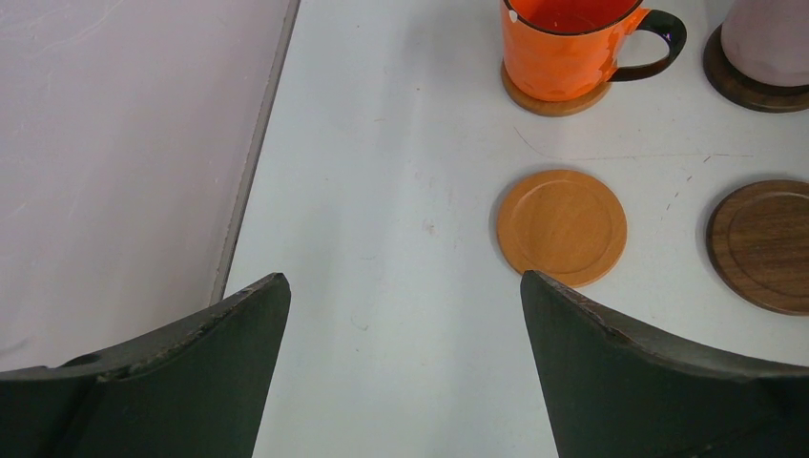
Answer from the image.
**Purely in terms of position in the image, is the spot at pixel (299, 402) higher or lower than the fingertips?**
lower

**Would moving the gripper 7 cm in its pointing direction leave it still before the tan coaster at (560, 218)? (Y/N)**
Y

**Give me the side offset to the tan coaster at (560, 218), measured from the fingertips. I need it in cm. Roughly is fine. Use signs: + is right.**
+11

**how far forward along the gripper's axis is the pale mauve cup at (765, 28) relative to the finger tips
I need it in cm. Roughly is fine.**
18

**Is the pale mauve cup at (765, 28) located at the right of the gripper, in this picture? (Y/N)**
Y

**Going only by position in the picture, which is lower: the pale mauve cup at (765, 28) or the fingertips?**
the fingertips

